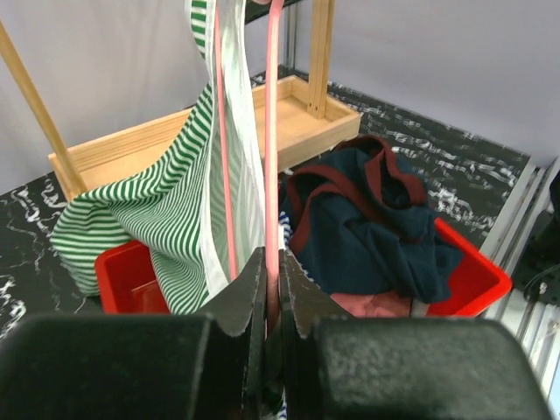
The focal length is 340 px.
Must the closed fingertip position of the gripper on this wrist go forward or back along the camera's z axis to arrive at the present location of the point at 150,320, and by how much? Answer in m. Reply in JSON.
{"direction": "back", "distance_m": 0.115}

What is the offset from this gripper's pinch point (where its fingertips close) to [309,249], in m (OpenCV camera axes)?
(0.033, 0.022, 0.234)

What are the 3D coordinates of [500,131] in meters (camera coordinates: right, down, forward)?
(0.492, -0.183, 0.759)

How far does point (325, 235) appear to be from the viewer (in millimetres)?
390

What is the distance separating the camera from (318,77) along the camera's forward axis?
0.736 metres

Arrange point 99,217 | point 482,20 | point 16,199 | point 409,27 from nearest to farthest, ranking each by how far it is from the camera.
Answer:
point 99,217 < point 16,199 < point 482,20 < point 409,27

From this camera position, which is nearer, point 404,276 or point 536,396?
point 536,396

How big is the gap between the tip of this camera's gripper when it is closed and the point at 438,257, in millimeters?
321

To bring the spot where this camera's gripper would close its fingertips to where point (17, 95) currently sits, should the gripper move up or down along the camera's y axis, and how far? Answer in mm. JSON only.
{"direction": "up", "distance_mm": 214}

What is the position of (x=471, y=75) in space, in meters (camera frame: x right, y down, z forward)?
(0.415, -0.300, 0.738)

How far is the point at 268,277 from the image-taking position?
0.111m

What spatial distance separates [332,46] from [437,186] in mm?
511

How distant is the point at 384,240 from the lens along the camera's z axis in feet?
1.221

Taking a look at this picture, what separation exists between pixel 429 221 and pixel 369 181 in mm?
84

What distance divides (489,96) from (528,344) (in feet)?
1.761

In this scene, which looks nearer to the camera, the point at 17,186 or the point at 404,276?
the point at 404,276

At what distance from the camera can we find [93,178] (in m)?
0.639

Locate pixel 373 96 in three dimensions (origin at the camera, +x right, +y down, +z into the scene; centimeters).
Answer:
(24.3, -30.7, 89.6)

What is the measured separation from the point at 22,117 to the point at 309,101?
565 mm

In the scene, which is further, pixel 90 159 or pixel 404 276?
pixel 90 159

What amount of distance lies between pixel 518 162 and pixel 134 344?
0.853 metres

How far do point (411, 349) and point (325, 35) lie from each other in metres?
0.739

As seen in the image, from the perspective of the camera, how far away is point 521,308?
46.8cm

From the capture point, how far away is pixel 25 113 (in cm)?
58.1

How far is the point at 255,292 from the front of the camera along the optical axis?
3.67 inches

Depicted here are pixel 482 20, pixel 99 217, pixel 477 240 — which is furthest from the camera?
pixel 482 20

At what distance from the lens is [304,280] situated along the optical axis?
10.4 centimetres
